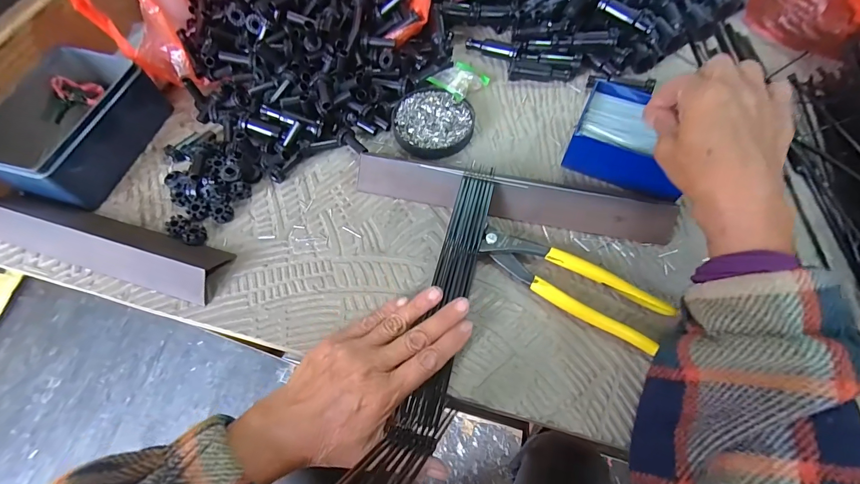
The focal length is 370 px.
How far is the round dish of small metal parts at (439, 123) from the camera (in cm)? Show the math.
Opposite edges: (392, 123), (474, 123)
Real size ≈ 8.7 cm
Size in the image = 474 - 392 = 82 px
Depth = focal length × real size / size in the image = 370 × 8.7 / 82 = 39.3 cm
